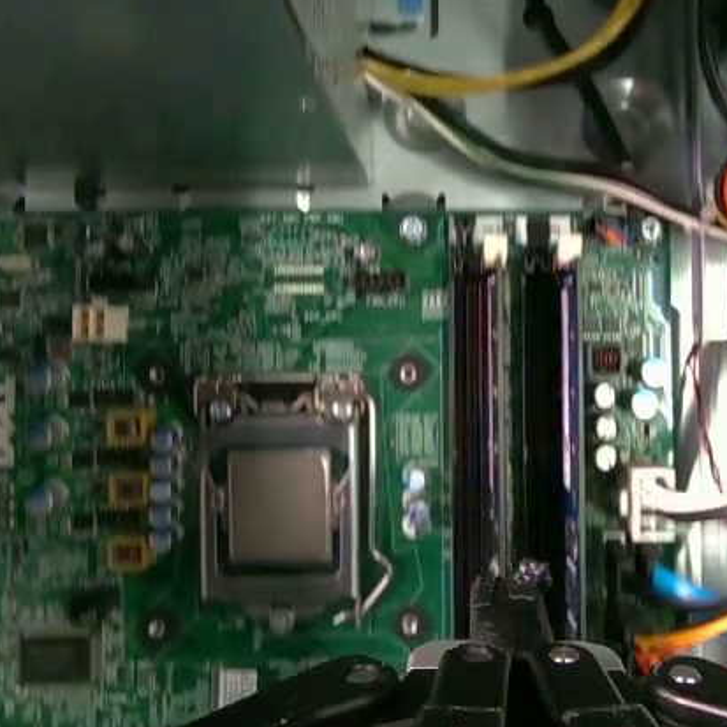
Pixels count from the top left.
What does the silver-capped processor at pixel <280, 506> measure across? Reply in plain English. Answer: roughly 3.0 cm
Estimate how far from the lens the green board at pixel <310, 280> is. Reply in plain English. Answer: Around 21.0 cm.
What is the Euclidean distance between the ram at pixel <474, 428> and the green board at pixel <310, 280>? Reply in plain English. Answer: Close to 6.6 cm.
